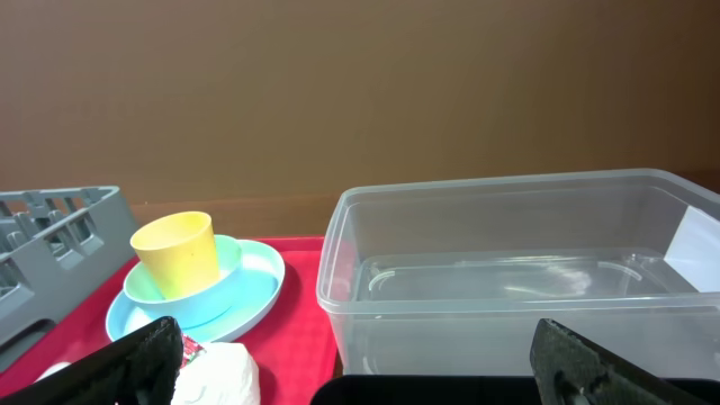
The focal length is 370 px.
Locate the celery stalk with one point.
This photo doesn't show any celery stalk.
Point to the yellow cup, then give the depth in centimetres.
(174, 250), 33.6 cm
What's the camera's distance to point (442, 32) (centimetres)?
That's 51.7 cm.
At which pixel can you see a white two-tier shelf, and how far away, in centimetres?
There isn't a white two-tier shelf in this view.
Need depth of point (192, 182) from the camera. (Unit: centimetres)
Looks like 66.8 cm.
